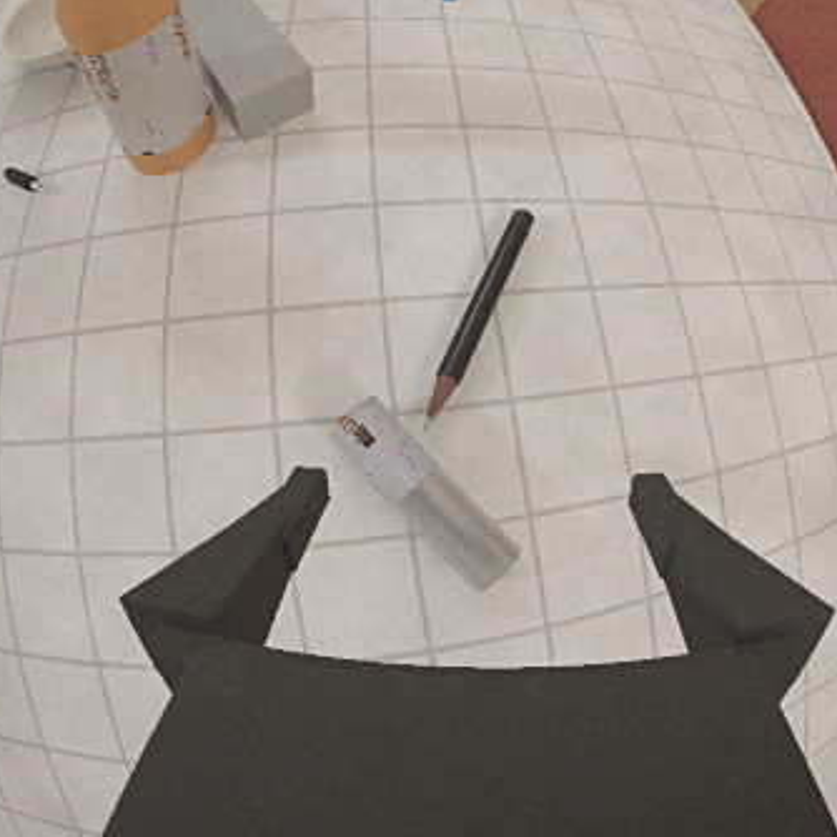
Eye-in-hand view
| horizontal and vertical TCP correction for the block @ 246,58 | 101 millimeters to the left and 133 millimeters up |
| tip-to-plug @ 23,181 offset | 214 millimeters to the left, 94 millimeters up and 74 millimeters forward |
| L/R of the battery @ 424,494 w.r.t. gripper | left |
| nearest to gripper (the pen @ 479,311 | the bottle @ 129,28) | the pen |
